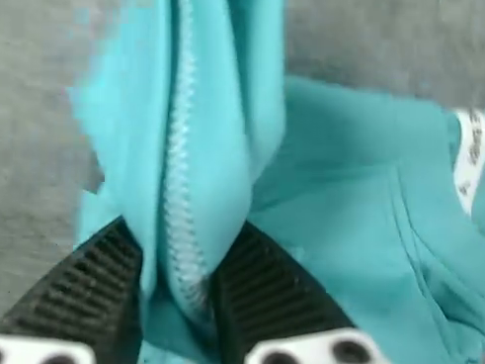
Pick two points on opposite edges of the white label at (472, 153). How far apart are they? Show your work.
Physical size ≈ 3.6 cm
Edge pixels: (472, 110), (472, 206)
Size in pixels = 206 - 110 = 96 px
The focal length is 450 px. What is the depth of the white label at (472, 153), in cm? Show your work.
Distance = focal length · physical size / size in pixels = 450 · 3.6 / 96 = 16.9 cm
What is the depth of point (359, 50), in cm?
17.1
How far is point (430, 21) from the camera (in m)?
0.167
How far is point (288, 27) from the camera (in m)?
0.171
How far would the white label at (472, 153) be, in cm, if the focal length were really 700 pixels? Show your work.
Distance = focal length · physical size / size in pixels = 700 · 3.6 / 96 = 26.2 cm
